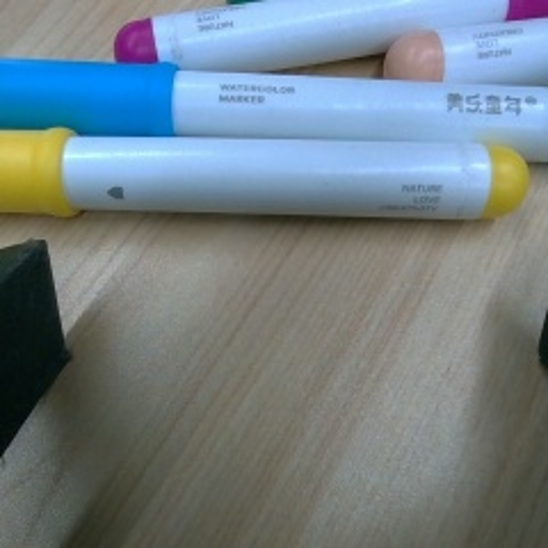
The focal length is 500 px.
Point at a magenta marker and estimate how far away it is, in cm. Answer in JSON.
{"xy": [263, 35], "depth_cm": 10.9}
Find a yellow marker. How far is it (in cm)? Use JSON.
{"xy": [51, 172], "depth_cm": 9.3}
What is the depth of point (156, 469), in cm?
8.7
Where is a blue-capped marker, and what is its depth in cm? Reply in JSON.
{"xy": [14, 94], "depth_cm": 10.0}
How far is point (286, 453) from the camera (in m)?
0.089
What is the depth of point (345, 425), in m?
0.090
